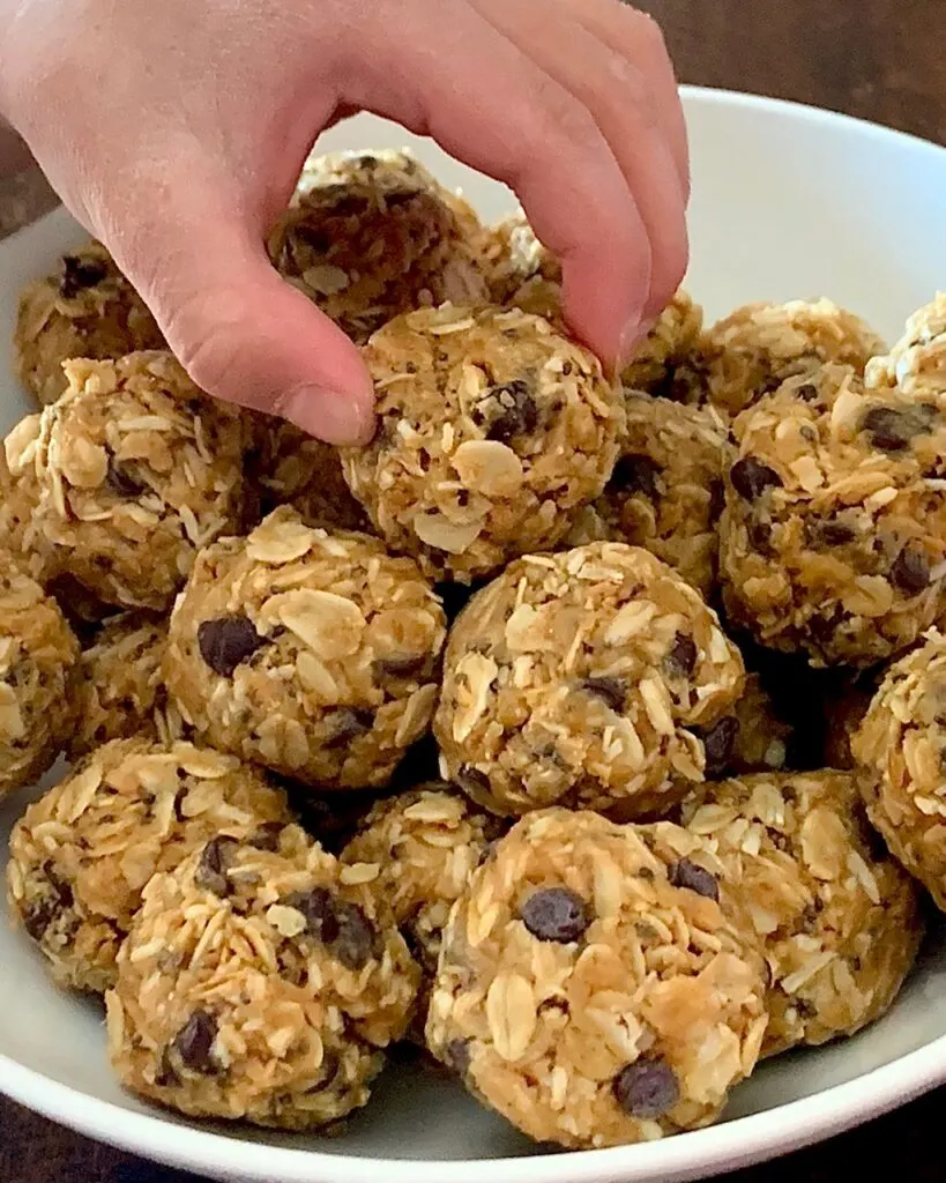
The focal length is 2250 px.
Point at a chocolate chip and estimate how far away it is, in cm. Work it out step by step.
Location: (336, 925)
Opposite edges: (296, 892), (370, 957)
Size in the image = sqrt((370 - 296)^2 + (957 - 892)^2) = 98 px
True size ≈ 1.0 cm
Depth = focal length * true size / size in the image = 2250 * 1.0 / 98 = 23.0 cm
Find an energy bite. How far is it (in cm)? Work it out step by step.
Location: (597, 984)
Opposite edges: (498, 845), (699, 1124)
Size in the image = sqrt((699 - 498)^2 + (1124 - 845)^2) = 344 px
True size ≈ 3.4 cm
Depth = focal length * true size / size in the image = 2250 * 3.4 / 344 = 22.2 cm
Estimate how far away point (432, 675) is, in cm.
24.7
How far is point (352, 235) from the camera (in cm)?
27.8
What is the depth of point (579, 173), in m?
0.253
